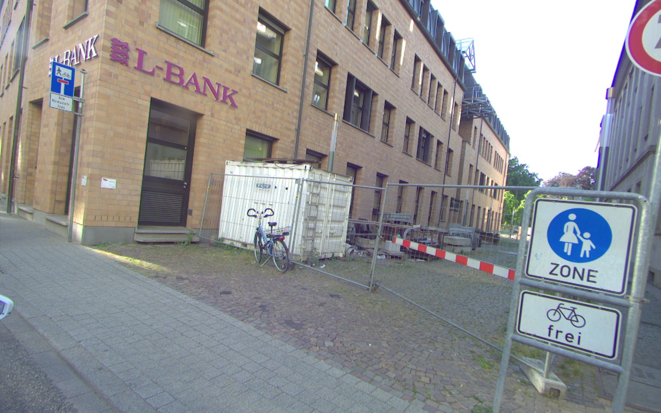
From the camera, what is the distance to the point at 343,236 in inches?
394

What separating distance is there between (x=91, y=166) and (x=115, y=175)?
0.49 metres

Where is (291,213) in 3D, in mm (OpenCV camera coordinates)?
(-1015, -55, 8456)

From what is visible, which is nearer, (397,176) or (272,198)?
(272,198)

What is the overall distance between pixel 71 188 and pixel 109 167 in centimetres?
125

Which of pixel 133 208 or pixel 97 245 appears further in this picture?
pixel 133 208

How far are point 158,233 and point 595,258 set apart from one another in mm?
9042

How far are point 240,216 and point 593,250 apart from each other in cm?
830

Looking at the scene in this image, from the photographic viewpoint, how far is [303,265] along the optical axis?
24.3 feet

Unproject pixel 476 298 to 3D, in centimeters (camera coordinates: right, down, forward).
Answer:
(295, 162, 690)

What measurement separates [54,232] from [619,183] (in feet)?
91.4

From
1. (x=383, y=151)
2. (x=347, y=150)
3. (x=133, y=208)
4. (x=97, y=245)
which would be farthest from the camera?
(x=383, y=151)

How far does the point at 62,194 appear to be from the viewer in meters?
9.31

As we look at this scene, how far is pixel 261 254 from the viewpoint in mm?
7731

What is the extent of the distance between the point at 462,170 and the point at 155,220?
29.2m

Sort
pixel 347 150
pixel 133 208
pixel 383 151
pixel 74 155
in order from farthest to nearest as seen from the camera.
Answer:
pixel 383 151 > pixel 347 150 > pixel 74 155 > pixel 133 208

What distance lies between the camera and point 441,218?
1159 inches

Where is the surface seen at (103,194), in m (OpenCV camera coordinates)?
(-5.24, -0.46, 7.78)

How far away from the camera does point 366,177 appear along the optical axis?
17.3m

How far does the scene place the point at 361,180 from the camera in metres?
17.0

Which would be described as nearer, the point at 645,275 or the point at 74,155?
the point at 645,275

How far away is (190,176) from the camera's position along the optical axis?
9.79 metres

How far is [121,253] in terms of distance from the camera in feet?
23.8
